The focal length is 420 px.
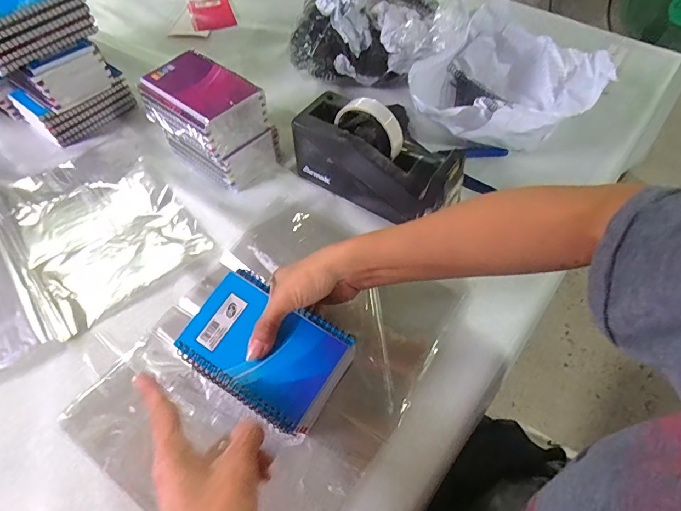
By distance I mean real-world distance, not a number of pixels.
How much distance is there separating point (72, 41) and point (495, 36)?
0.581 m

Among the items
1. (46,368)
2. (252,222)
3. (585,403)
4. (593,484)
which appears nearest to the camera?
(593,484)

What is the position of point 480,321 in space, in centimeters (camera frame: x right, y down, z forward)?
(14.5, 6.8, 43.8)

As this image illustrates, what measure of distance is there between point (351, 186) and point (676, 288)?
13.45 inches

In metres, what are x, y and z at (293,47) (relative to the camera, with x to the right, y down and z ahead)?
(-0.067, -0.295, 0.597)

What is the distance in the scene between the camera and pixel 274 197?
530 millimetres

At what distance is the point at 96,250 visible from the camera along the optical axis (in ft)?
1.622

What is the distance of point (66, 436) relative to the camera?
0.379 m

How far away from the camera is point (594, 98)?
0.545 metres

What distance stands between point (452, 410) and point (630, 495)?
6.99 inches

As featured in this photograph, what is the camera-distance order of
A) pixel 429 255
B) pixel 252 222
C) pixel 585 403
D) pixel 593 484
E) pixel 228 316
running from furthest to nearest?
pixel 585 403
pixel 252 222
pixel 228 316
pixel 429 255
pixel 593 484

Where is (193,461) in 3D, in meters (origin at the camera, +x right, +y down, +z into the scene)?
(-0.090, 0.126, 0.256)

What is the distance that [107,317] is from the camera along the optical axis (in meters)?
0.449

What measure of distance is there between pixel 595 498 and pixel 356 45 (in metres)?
0.583

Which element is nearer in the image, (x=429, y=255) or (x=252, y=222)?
(x=429, y=255)

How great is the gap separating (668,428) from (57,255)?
0.576m

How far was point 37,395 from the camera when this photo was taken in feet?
1.306

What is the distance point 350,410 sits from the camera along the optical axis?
0.392 m

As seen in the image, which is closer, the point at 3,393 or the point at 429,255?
the point at 429,255

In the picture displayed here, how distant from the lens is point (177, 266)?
0.485m

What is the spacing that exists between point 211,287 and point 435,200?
261mm

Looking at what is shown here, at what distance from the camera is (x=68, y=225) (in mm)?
516

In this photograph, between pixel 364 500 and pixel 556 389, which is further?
pixel 556 389
